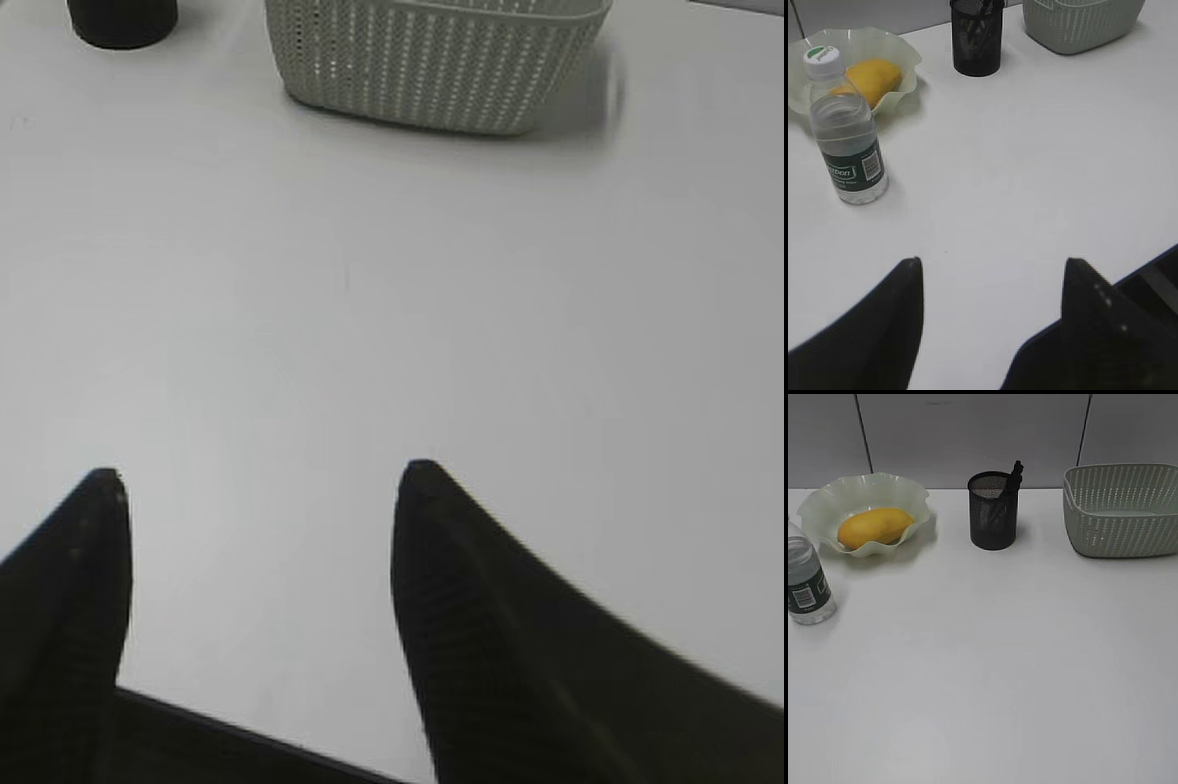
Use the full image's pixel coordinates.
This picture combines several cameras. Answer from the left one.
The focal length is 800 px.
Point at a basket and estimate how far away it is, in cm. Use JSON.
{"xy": [435, 63], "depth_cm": 46.7}
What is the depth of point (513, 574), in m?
0.087
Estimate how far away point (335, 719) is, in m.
0.314
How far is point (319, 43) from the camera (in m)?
0.480
